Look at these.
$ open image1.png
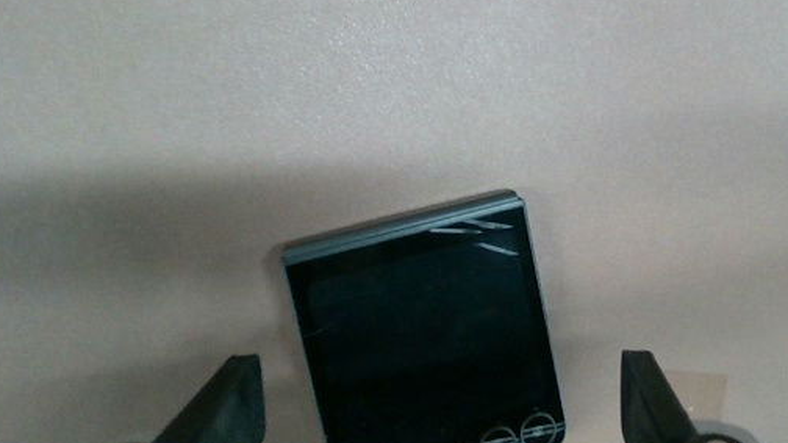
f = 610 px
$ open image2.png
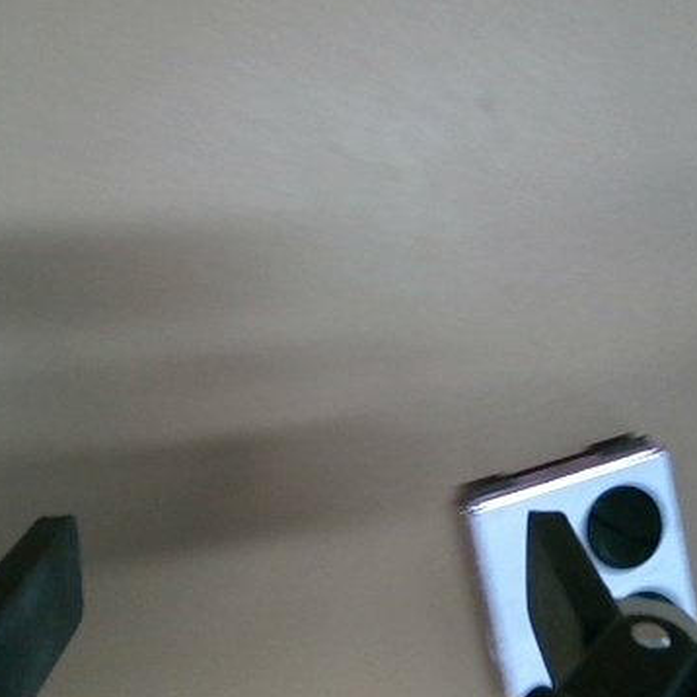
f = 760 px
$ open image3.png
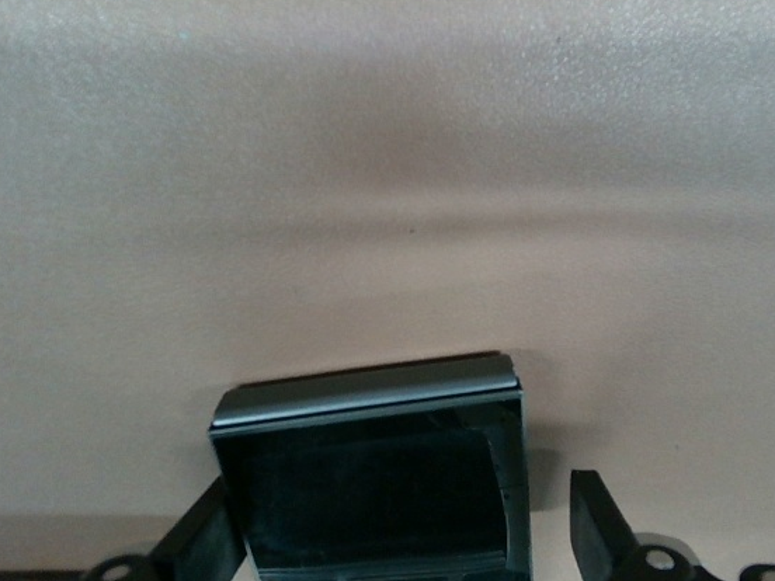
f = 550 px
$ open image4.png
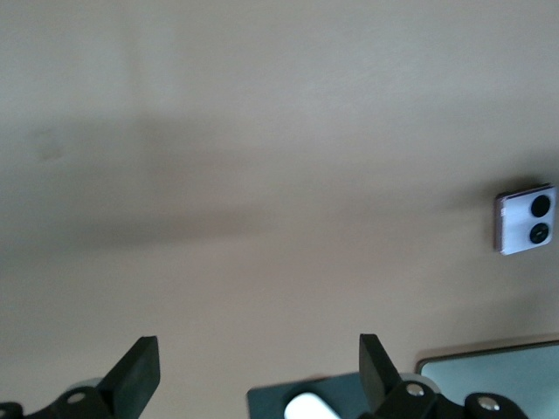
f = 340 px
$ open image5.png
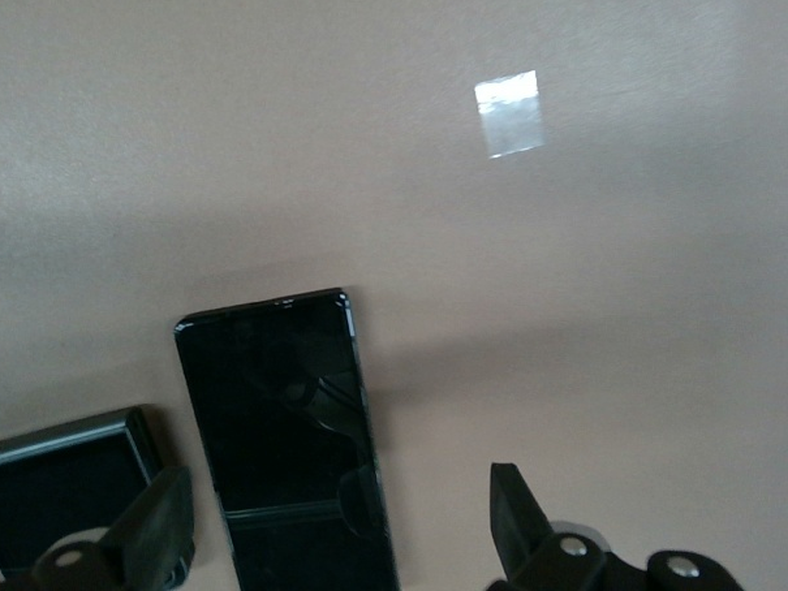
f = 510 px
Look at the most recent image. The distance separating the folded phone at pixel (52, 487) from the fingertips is 0.132 metres.
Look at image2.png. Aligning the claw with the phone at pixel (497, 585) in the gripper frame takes 0.060 metres to the right and 0.066 metres down.
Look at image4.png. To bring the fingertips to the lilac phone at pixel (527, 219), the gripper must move 0.335 metres to the right, 0.029 metres up and 0.285 metres forward.
